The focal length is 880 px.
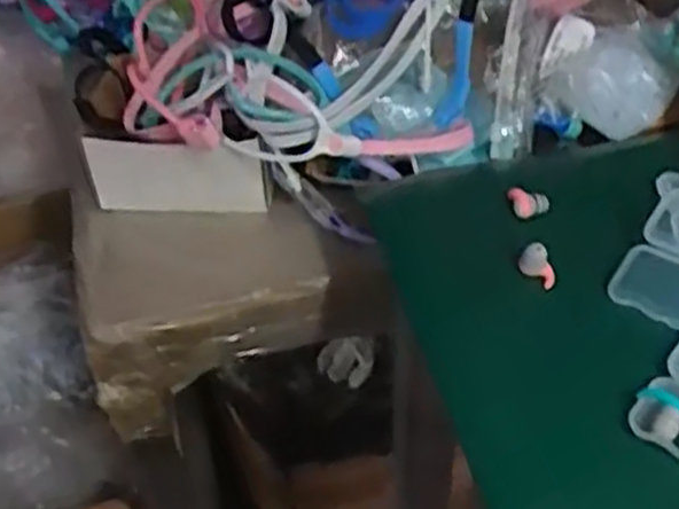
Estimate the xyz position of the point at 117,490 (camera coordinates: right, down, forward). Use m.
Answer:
(-0.236, 0.251, 0.931)

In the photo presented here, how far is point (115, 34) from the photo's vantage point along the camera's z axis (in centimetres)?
77.0

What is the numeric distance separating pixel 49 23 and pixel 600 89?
0.51m

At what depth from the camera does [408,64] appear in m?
0.59

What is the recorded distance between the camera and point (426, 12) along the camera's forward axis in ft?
1.88

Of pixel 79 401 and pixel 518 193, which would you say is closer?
pixel 518 193

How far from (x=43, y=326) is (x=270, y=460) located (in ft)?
1.05

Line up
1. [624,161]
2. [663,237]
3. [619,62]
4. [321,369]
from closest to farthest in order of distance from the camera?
[663,237] < [624,161] < [619,62] < [321,369]

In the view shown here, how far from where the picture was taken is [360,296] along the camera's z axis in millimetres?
610

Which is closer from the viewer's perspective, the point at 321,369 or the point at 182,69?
the point at 182,69

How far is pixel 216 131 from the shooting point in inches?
22.63

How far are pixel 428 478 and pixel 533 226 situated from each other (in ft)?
0.91

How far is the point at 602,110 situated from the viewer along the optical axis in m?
0.58

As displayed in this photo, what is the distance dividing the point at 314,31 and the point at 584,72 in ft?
0.61

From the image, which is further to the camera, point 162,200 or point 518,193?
point 162,200

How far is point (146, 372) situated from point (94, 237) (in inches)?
4.85

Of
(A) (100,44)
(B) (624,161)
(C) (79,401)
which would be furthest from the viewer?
(C) (79,401)

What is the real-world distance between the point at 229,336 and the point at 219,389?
1.105 ft

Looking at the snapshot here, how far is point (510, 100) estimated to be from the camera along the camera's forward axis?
57.7 cm

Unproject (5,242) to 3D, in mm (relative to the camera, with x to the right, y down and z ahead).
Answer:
(-466, -17, 1211)

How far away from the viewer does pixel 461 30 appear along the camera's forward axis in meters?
0.59

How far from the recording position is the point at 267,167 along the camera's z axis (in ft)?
1.97

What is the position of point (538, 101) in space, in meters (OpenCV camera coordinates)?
(0.134, -0.103, 0.600)
